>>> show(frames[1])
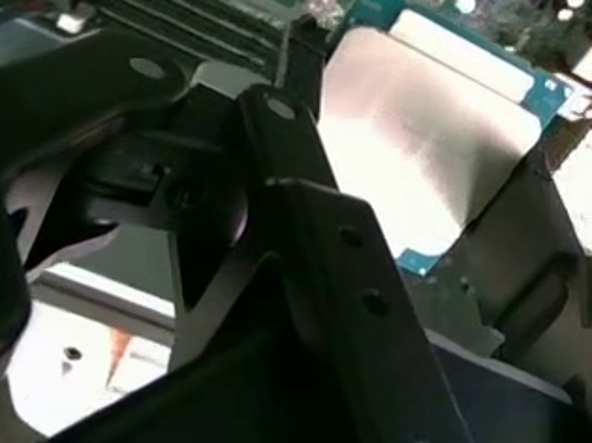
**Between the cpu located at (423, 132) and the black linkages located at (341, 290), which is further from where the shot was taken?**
The cpu

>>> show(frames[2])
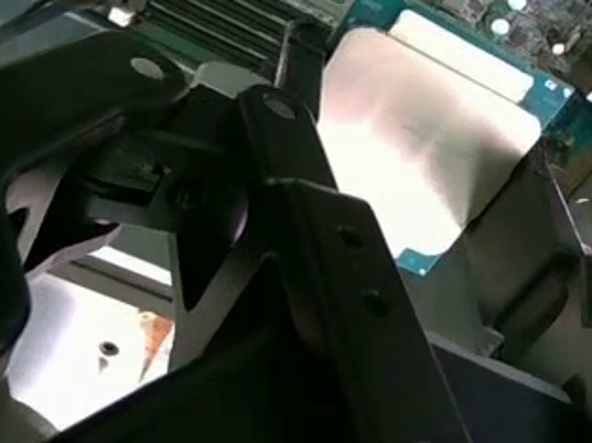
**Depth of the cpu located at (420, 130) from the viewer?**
5.6 inches

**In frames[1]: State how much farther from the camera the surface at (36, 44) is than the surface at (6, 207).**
9.8 inches

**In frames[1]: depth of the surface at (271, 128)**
4.2 inches

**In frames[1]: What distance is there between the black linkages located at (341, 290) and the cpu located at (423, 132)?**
2.8 inches

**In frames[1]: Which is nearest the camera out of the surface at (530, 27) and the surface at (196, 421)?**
The surface at (196, 421)

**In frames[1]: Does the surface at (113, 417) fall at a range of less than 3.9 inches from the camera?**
Yes

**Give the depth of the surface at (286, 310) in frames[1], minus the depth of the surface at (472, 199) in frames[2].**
-2.5 inches

